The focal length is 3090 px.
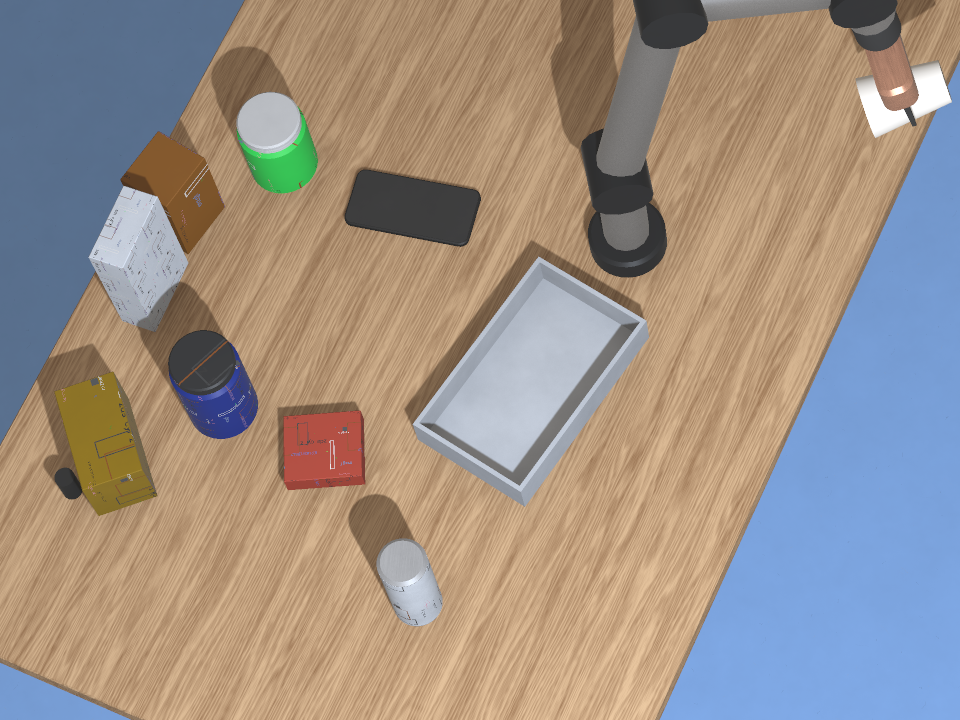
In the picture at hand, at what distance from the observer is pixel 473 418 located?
3.37 metres

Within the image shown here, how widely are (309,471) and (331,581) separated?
0.401 ft

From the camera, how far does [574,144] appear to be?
3492mm

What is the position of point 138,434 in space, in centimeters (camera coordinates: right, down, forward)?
(-37.6, 8.2, 339.8)

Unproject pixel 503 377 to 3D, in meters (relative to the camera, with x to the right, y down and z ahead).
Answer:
(0.026, 0.019, 3.383)

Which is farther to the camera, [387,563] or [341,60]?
[341,60]

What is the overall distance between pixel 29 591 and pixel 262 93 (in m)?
0.61

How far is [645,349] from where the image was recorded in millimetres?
3381

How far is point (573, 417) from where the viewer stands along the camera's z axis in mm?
3310

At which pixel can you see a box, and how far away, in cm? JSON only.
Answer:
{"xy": [139, 258], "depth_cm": 334.1}

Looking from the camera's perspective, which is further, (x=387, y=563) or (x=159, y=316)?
(x=159, y=316)

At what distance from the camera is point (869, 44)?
3073mm

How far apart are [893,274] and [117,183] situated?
113.9cm

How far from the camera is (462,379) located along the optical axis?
3.37 meters

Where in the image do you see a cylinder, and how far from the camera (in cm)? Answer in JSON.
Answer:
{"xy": [68, 483], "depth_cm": 335.1}

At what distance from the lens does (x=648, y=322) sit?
3393 millimetres

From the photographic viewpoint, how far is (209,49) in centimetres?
460.9

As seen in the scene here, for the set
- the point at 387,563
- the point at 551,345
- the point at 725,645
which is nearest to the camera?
the point at 387,563

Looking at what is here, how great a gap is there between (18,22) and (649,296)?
1601 mm
